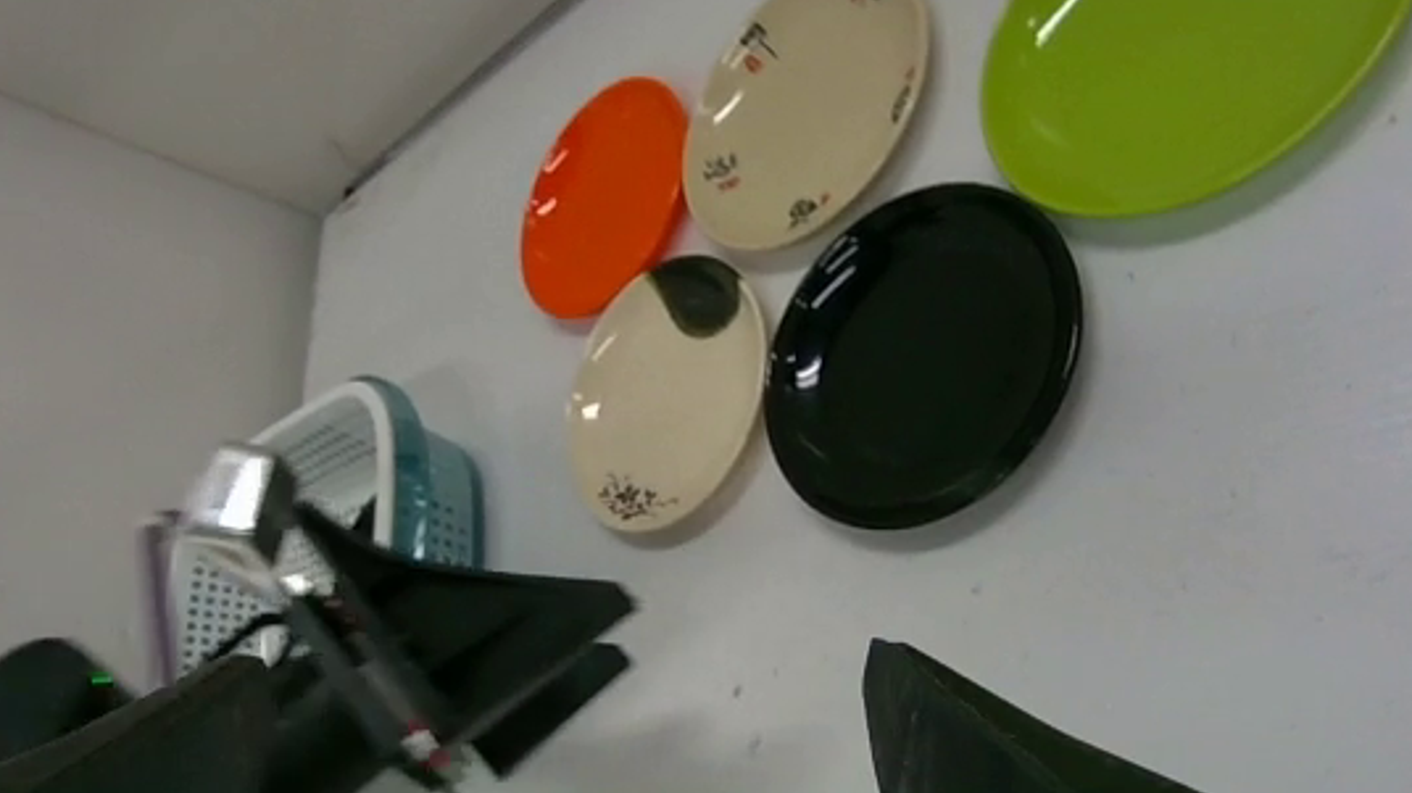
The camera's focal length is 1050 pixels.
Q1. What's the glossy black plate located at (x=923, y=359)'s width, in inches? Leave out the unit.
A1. 5.8

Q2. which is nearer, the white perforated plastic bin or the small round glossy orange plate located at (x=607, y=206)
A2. small round glossy orange plate

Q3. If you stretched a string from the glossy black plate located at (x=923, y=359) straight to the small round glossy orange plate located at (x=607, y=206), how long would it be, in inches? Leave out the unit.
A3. 10.5

